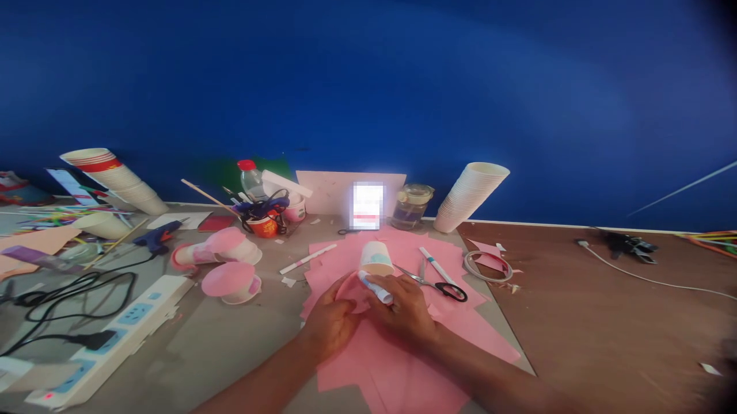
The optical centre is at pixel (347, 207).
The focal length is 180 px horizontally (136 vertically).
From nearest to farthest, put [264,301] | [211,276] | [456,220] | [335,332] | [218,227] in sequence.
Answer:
1. [335,332]
2. [211,276]
3. [264,301]
4. [456,220]
5. [218,227]

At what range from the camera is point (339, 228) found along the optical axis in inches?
19.40

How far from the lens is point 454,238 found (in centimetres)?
46.8

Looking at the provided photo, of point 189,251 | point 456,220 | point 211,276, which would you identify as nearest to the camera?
point 211,276

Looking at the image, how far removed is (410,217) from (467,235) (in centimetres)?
17.1

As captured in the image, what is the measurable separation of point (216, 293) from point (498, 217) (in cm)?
139.7

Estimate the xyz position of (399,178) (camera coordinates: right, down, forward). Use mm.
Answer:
(118, -87, 419)

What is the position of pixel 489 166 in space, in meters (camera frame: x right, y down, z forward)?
(0.260, -0.100, 0.338)

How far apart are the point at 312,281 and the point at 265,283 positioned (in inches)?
3.75

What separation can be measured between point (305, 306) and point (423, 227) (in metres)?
0.376

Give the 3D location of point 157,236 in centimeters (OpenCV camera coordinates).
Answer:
(-48.2, 9.7, 46.3)

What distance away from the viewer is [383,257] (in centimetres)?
34.5

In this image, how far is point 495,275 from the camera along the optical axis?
0.375 metres

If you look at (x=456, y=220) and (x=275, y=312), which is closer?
(x=275, y=312)

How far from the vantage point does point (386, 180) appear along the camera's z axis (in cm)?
42.6

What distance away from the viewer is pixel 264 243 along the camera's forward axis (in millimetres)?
456

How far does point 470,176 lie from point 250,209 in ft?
1.465

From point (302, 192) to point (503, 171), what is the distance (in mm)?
415

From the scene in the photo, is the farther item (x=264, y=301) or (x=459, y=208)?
(x=459, y=208)

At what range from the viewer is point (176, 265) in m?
0.376

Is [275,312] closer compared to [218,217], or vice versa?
[275,312]

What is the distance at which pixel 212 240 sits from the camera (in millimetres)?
346

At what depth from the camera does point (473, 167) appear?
0.347 meters
